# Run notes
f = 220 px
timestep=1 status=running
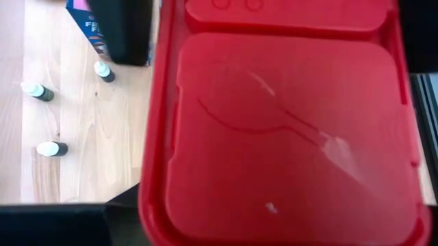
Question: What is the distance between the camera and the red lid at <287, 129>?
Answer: 5.1 cm

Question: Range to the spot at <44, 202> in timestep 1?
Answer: 29.6 cm

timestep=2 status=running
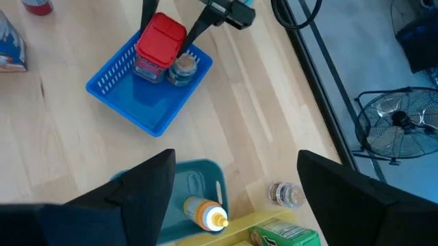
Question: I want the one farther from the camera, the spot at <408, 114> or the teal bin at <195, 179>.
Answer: The spot at <408, 114>

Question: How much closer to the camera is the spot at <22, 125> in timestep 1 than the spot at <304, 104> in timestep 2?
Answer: 17.5 cm

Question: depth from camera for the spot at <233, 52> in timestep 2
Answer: 44.3 cm

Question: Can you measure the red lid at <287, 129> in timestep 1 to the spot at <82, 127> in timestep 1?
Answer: 34.2 cm

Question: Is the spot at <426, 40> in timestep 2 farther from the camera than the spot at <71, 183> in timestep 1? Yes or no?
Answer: Yes

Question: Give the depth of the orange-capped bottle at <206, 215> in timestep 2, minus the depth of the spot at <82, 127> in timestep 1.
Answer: -5.7 cm

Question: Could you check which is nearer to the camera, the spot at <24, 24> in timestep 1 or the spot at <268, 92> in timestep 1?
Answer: The spot at <268, 92> in timestep 1

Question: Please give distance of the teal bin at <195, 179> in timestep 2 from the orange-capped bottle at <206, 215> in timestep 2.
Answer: 10.0 cm

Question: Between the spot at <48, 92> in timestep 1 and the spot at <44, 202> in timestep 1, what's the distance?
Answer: 15.1 cm

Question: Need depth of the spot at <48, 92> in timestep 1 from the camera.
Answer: 30.8 cm

